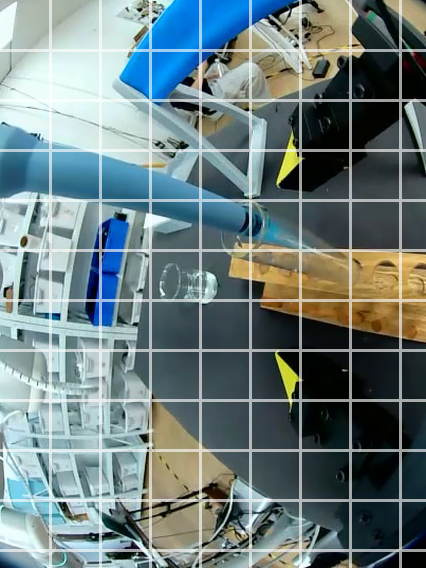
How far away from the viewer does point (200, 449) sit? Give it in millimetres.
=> The camera is 1445 millimeters from point (200, 449).
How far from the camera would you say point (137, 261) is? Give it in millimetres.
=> I'd estimate 1926 millimeters.
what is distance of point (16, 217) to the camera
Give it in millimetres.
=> The depth is 1106 millimeters.
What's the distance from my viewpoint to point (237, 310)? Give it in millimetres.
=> 352 millimeters, roughly.
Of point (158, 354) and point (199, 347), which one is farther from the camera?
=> Point (158, 354) is more distant.
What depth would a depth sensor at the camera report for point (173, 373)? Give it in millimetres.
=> Approximately 468 millimeters.
